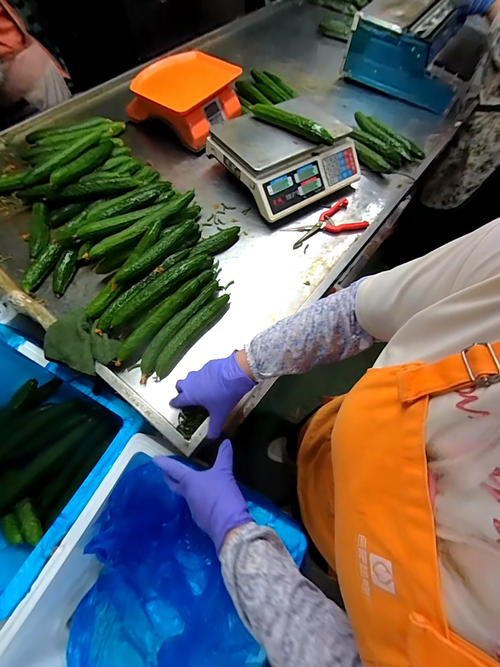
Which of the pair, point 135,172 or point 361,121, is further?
point 361,121

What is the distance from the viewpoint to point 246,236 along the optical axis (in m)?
0.721

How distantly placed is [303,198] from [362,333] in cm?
49.7

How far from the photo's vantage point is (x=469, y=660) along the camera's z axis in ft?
0.480

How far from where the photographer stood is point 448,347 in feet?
0.725

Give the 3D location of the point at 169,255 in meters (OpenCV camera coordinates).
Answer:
(-0.175, -0.171, 0.603)

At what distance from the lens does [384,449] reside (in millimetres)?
232

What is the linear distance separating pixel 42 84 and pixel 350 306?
4.053 feet

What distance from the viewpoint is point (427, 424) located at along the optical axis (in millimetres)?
210

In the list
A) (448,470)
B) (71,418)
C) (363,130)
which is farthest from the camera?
(363,130)

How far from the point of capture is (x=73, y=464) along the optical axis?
2.142ft

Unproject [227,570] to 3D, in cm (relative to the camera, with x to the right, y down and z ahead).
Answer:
(-2.7, 28.1, 32.8)

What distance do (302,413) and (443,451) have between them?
47.33 inches

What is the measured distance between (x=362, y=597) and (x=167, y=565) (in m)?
0.517

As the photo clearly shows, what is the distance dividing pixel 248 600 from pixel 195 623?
0.721 ft

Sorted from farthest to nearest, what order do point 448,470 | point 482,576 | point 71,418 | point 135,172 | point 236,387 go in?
point 135,172 → point 71,418 → point 236,387 → point 448,470 → point 482,576

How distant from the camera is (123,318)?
0.549 metres

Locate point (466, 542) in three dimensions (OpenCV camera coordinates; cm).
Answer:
(13.2, 12.8, 17.0)

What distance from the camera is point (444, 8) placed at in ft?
2.898

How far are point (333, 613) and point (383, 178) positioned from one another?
965 mm

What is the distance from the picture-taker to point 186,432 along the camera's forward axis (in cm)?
48.7

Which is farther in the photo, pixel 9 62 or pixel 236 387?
pixel 9 62
